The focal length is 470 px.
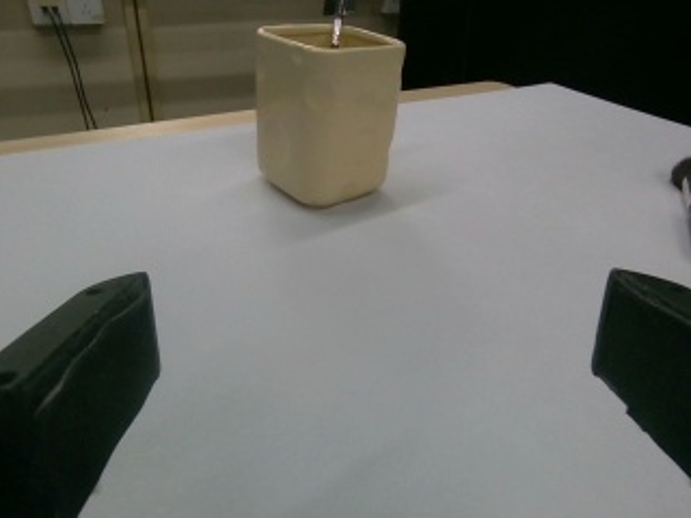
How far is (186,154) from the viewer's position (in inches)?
15.58

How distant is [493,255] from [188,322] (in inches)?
7.60

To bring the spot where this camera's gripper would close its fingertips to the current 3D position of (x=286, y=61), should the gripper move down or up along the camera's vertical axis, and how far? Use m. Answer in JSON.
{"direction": "up", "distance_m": 0.130}

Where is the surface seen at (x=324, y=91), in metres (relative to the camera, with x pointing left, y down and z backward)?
(0.013, -0.101, -0.283)

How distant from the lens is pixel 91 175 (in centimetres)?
34.9

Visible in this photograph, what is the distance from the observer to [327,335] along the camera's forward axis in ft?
0.77

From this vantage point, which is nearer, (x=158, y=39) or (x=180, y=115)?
(x=158, y=39)

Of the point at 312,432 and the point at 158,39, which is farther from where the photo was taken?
the point at 158,39

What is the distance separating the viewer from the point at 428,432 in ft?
0.63

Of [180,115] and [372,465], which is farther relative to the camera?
[180,115]

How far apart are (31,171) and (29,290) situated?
15.5 centimetres

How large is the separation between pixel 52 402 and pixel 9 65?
4.737ft

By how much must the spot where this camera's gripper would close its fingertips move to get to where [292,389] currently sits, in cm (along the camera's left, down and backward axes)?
(2.9, 5.0, -9.1)

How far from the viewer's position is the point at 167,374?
205 millimetres

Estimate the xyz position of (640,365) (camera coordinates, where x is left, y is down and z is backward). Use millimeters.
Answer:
(-51, 19, -83)

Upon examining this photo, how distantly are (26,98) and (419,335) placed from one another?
1.38 metres

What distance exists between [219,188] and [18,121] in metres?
1.20

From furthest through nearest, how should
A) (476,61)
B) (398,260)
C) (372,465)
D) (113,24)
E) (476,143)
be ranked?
1. (476,61)
2. (113,24)
3. (476,143)
4. (398,260)
5. (372,465)

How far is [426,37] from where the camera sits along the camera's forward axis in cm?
142.2

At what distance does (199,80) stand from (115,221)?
1.33m

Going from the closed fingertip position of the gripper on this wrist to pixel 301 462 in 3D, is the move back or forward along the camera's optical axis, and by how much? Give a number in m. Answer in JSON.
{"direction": "forward", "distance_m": 0.063}

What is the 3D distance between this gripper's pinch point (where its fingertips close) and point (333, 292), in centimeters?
14.9

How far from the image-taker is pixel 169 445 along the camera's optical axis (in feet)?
0.58

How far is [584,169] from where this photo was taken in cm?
44.4

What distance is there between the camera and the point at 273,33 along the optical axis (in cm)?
32.0

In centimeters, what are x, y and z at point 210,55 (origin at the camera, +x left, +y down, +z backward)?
(42.7, -64.4, -145.8)

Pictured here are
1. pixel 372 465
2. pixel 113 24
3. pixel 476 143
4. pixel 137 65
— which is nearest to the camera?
pixel 372 465
